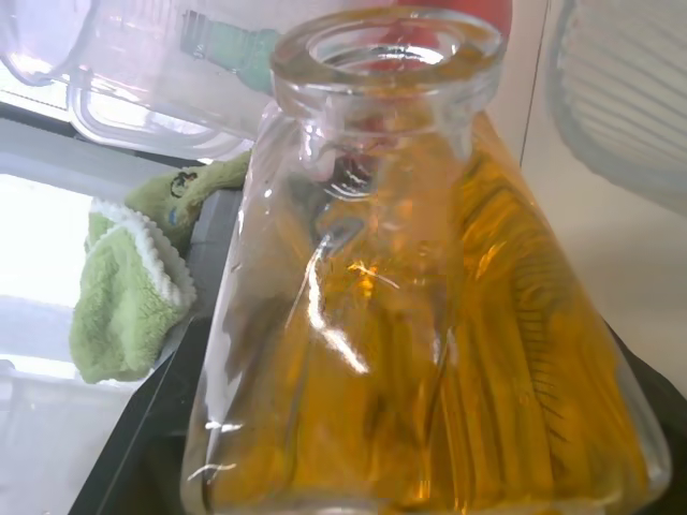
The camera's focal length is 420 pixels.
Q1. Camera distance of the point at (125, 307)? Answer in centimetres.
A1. around 22.7cm

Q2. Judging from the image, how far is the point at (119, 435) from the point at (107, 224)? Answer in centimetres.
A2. around 20.3cm

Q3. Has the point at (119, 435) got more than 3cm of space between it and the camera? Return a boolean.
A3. true

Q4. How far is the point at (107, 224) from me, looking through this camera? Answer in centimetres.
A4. around 23.6cm

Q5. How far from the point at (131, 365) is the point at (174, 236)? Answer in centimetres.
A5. around 7.7cm

